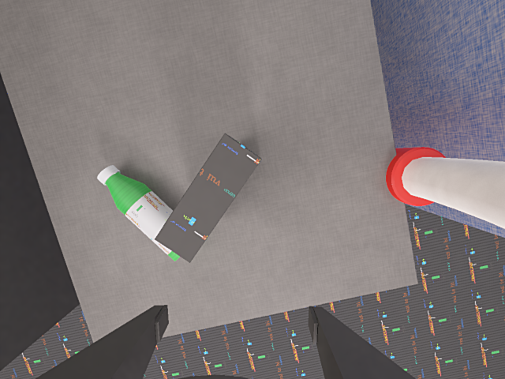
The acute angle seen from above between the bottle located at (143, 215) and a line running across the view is 45 degrees.
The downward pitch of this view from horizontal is 82 degrees.
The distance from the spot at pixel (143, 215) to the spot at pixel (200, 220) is 166 mm.
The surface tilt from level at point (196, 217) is 0 degrees.
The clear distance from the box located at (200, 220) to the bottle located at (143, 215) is 25 mm.
